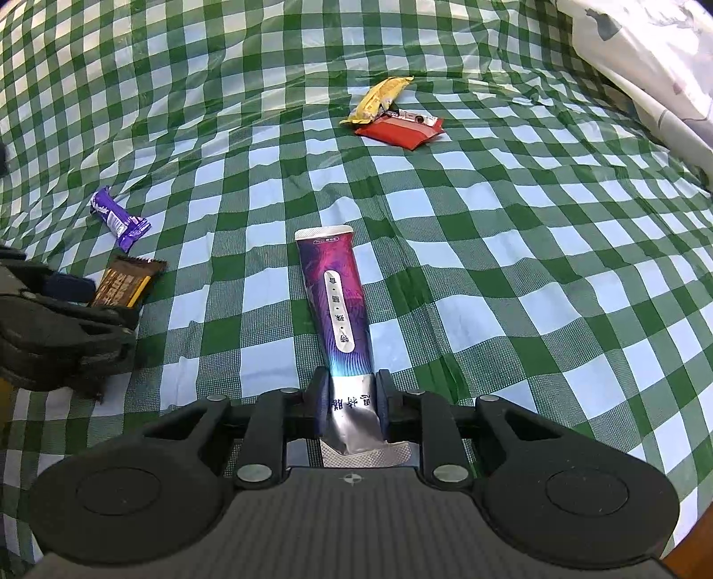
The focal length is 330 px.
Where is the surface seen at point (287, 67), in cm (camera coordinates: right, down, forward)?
(-9.4, -33.2, 39.0)

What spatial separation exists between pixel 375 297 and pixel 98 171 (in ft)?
1.50

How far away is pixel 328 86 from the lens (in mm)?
398

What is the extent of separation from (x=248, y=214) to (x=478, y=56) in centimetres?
45.5

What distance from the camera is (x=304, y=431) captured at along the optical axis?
9.0 centimetres

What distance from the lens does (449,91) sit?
0.39 metres

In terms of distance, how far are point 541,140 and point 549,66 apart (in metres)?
0.33

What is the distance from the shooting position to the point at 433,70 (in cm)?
40.6

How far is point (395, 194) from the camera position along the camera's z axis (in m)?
0.25

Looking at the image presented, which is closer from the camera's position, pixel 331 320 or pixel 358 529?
pixel 358 529

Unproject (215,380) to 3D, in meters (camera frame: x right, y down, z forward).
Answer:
(-0.075, 0.045, 0.169)

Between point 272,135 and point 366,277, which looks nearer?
point 366,277

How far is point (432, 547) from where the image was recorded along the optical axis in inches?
1.50

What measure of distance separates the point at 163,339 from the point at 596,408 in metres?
0.26

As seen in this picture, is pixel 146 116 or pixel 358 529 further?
pixel 146 116

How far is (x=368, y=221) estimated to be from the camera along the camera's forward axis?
23.5 cm

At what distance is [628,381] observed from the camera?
0.14 m

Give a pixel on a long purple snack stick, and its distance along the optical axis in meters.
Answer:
[337, 299], 0.158 meters
